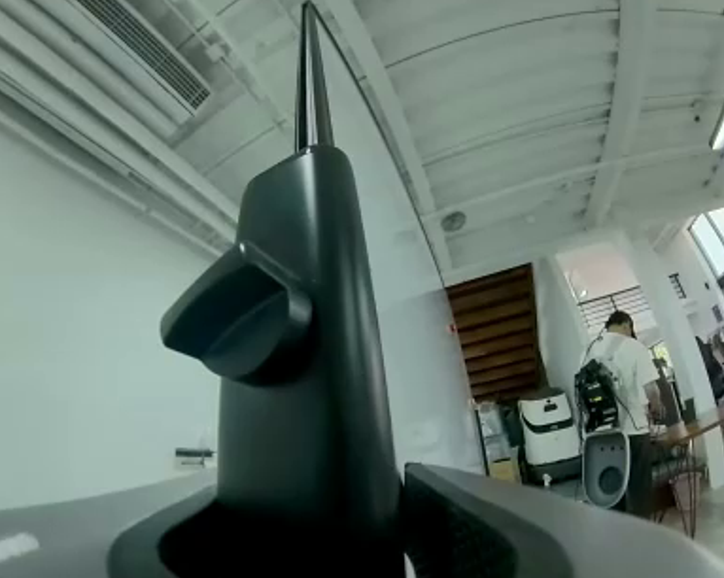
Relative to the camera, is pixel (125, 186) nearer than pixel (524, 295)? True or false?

True.

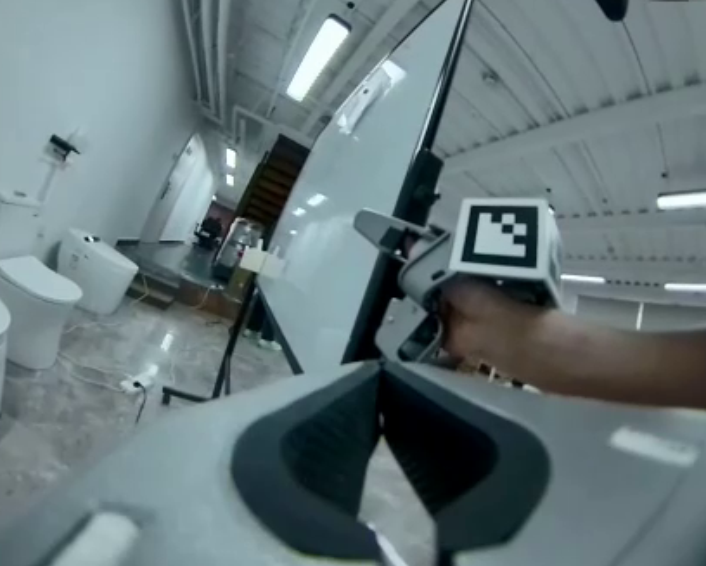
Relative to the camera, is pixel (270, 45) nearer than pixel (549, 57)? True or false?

False.

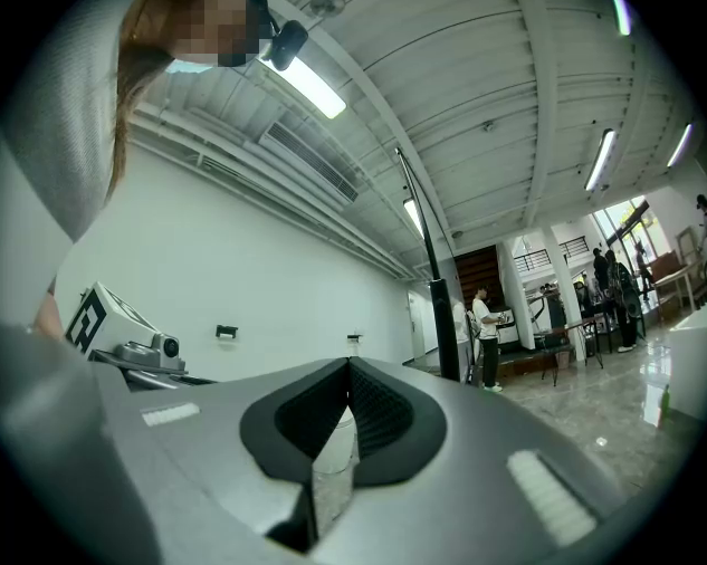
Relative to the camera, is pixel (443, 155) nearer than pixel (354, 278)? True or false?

True.

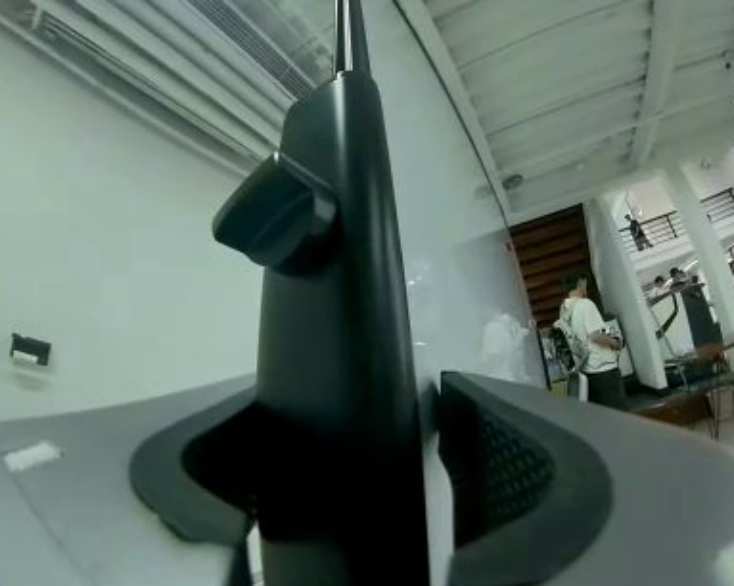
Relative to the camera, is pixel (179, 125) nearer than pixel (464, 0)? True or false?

False.

